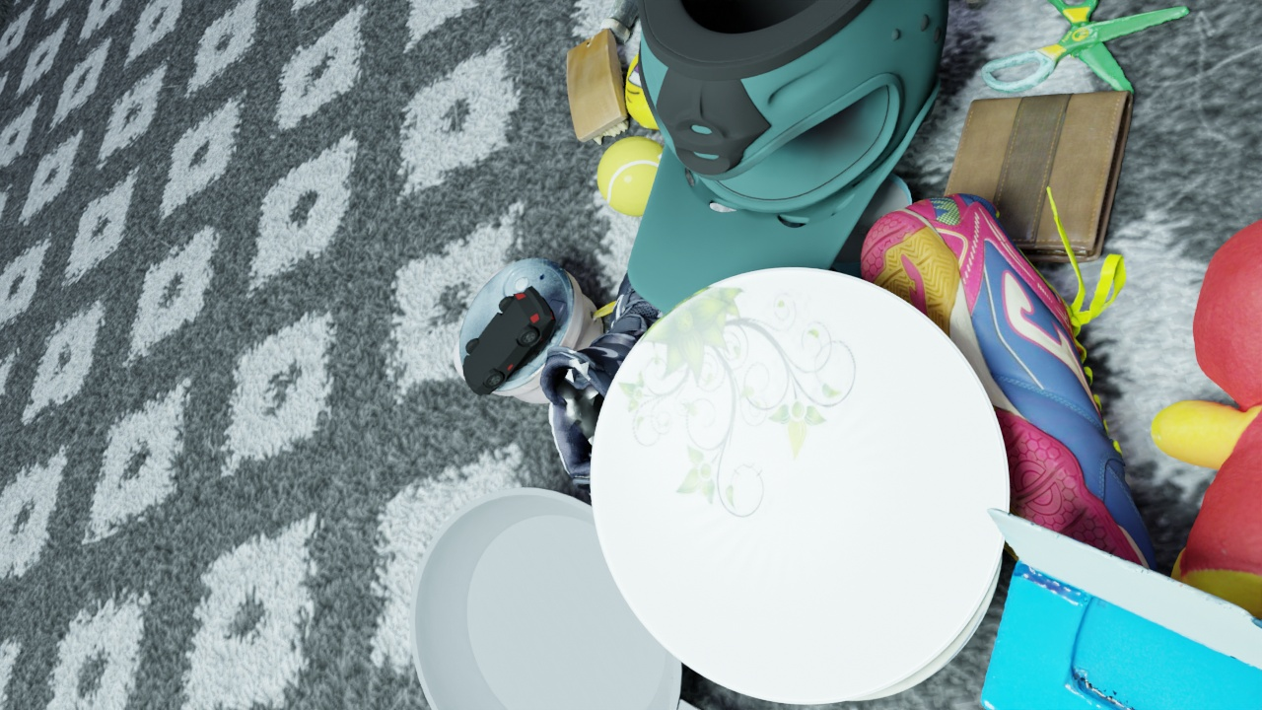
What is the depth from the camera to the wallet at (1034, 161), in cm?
57.3
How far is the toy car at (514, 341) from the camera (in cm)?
68.9
